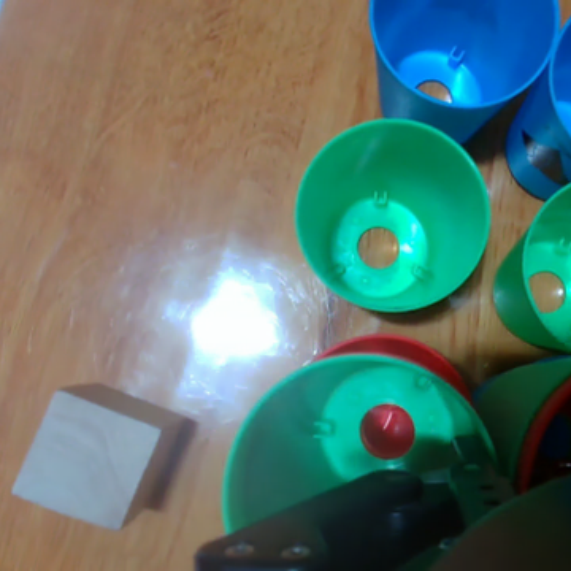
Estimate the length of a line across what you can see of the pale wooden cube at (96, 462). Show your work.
Physical size ≈ 5.9 cm
Edge pixels: (74, 517), (124, 394)
Size in the image = √((124 − 74)² + (517 − 394)²) = 133 px
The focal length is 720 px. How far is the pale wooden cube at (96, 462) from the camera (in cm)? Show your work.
Depth = focal length × physical size ÷ size in the image = 720 × 5.9 ÷ 133 = 31.9 cm
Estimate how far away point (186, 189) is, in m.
0.368
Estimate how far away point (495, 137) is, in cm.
38.1
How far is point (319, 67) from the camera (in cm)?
37.7
